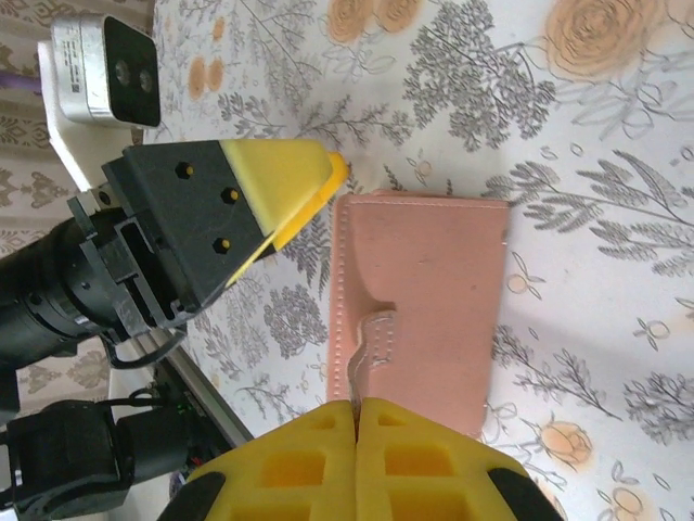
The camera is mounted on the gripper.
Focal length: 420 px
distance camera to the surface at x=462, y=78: 19.7 centimeters
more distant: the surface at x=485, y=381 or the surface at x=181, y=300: the surface at x=485, y=381
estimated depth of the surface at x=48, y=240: 19.4 centimeters
